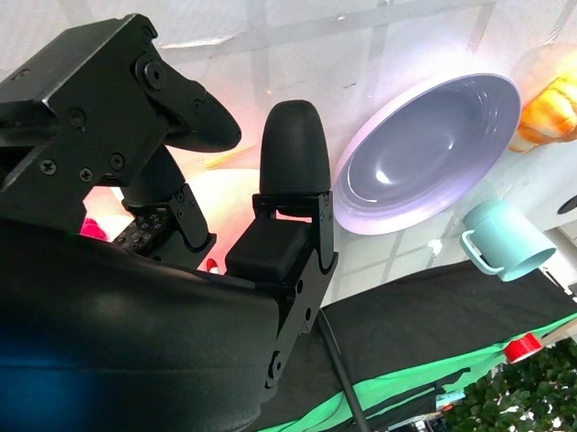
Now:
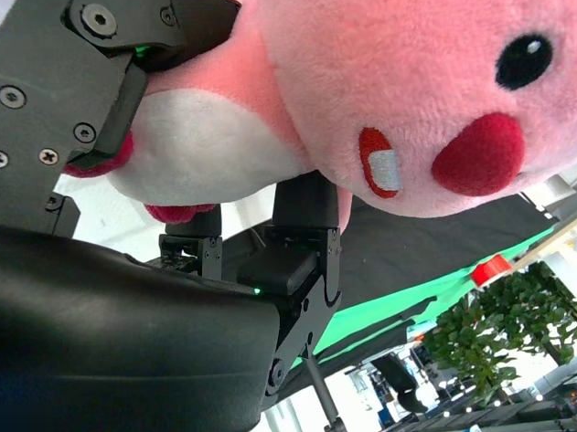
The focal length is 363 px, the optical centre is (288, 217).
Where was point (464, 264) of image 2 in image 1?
[497, 340]
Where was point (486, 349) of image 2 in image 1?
[512, 429]
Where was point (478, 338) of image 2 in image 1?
[502, 415]
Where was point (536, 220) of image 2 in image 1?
[565, 303]
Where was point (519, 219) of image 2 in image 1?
[549, 301]
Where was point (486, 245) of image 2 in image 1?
[519, 323]
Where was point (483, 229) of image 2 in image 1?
[514, 308]
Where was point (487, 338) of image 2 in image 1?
[512, 416]
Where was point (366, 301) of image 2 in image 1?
[409, 368]
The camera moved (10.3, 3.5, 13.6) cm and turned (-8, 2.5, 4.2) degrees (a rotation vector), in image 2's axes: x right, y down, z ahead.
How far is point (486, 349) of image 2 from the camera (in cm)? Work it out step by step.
Same point in image 1: (512, 429)
Lens distortion: small
With the camera's turn undone = (512, 429) rotated by (8, -2.5, -4.2) degrees = (489, 347)
Disparity in x = 489 − 486 = 3 px, too small to triangulate
Depth by eye ≈ 330.9 cm
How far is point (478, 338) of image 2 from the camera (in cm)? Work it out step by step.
Same point in image 1: (502, 415)
Lens distortion: small
With the camera's turn undone = (502, 415) rotated by (8, -2.5, -4.2) degrees = (480, 336)
Disparity in x = 480 − 478 = 2 px, too small to triangulate
Depth by eye ≈ 332.9 cm
